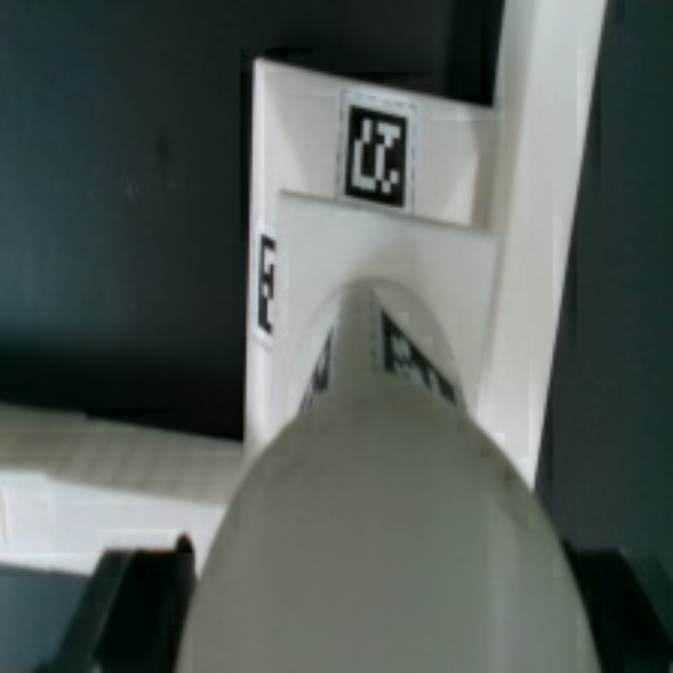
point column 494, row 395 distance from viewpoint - 16.5 centimetres.
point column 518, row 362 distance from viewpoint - 16.3 centimetres.
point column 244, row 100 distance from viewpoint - 17.4 centimetres.
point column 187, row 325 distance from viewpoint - 18.9 centimetres.
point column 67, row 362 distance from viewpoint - 19.1 centimetres.
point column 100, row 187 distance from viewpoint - 17.9 centimetres.
